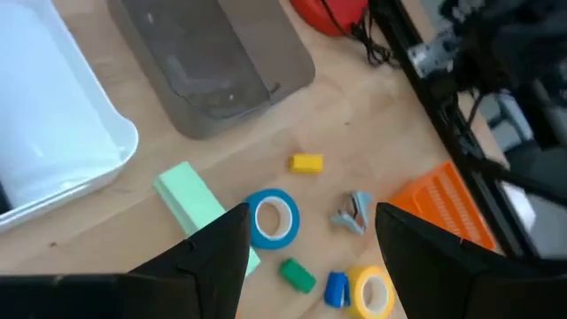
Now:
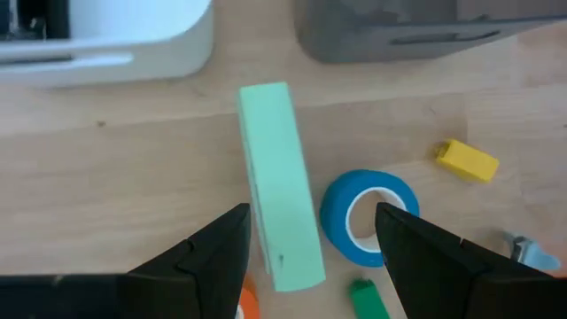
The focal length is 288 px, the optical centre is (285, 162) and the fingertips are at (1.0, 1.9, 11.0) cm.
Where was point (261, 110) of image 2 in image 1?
[179, 182]
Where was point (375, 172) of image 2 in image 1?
[261, 191]
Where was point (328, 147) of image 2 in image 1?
[227, 188]
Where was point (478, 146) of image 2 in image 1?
[311, 151]
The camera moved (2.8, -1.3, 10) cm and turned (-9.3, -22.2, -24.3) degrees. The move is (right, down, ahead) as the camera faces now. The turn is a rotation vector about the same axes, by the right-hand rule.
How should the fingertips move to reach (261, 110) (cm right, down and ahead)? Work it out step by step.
Same point in image 1: (179, 182)
Lens distortion: small
With the camera's turn undone = (179, 182) rotated by (9.3, 22.2, 24.3) degrees = (302, 116)
Disparity in x = 302 − 261 = 41 px
Pixels from centre = 302 − 285 = 17 px
Depth = (focal length × move right − pixels from centre × move ahead) / disparity = (288 × 2.8 − 17 × 10) / 41 = (806.4 − 170) / 41 = 636.4 / 41 = 15.5 cm
Right of the camera = (x − centre x) × depth / focal length = (261 − 285) × 15.5 / 288 = -1.3 cm
Down from the camera = (y − centre y) × depth / focal length = (110 − 162) × 15.5 / 288 = -2.8 cm
Offset = (right, down, depth) − fingertips = (-1.3, -2.8, 15.5) − (1.0, 1.9, 11.0) = (-2.3, -4.7, 4.5) cm
Would closing now pinch that exact spot? no
